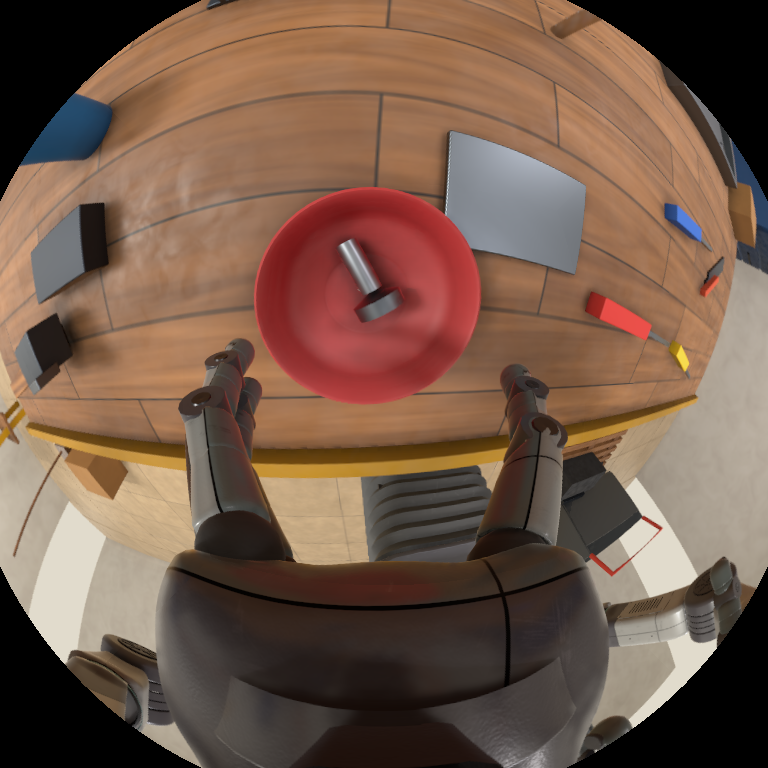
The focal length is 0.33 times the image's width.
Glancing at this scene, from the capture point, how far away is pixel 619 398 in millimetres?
321

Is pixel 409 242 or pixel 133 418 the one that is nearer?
pixel 409 242

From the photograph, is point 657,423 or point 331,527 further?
point 657,423

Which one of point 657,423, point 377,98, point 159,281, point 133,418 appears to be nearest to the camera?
point 377,98

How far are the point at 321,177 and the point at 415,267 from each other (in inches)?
3.92

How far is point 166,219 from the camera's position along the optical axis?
0.413 ft

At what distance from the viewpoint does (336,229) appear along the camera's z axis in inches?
5.91

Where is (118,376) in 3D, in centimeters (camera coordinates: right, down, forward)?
(-31.6, -0.9, 18.7)

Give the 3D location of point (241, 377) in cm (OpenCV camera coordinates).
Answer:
(-6.3, -0.3, 10.1)

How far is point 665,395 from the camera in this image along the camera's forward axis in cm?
36.8

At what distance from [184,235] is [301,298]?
0.123 metres

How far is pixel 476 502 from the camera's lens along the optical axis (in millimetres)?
484

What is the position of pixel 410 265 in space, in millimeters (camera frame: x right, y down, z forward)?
(20, -88, 175)

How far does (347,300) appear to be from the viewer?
0.187 m

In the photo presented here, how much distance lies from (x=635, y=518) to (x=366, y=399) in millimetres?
3320

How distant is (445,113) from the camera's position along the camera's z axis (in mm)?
114

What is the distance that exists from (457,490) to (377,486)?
0.183m

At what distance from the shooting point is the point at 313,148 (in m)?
0.124

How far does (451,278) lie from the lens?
17.1 cm

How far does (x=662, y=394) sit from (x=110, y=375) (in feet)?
3.398

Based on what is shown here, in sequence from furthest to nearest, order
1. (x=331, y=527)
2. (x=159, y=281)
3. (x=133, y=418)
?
(x=331, y=527), (x=133, y=418), (x=159, y=281)

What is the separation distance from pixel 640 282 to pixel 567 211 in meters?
0.191

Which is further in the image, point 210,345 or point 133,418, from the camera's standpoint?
point 133,418
